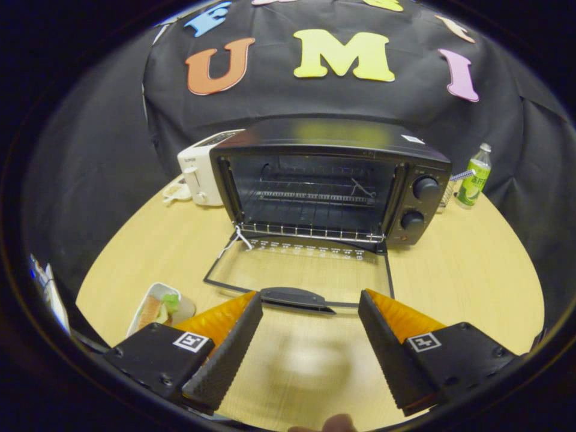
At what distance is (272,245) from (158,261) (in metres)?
0.245

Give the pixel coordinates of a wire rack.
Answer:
(311, 197)

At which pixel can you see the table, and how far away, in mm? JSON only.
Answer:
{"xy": [464, 281], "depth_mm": 195}

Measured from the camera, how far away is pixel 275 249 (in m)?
0.327

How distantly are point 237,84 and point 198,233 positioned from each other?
1.973 ft

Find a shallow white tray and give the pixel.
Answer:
[147, 297]

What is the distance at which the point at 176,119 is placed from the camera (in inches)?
24.38

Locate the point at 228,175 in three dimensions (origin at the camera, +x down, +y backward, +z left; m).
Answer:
(-0.068, -0.273, 0.090)

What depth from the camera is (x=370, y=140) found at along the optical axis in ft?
0.728

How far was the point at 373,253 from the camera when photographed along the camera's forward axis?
289mm

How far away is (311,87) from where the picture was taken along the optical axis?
505 mm

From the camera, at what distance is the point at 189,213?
1.471ft

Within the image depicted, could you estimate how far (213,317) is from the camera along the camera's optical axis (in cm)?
9.8

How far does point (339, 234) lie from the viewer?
28.9cm

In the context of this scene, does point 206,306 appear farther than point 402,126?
No

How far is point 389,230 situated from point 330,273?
0.115 meters

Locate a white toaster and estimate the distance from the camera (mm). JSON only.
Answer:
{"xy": [201, 173], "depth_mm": 386}

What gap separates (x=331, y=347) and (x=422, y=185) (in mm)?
258

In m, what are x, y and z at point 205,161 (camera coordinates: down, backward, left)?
(-0.129, -0.364, 0.176)

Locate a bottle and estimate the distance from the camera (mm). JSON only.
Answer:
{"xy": [474, 180], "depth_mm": 281}

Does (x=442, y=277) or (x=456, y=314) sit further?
(x=442, y=277)

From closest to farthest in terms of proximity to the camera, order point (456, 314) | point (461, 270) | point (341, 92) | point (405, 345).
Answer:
point (405, 345)
point (456, 314)
point (461, 270)
point (341, 92)
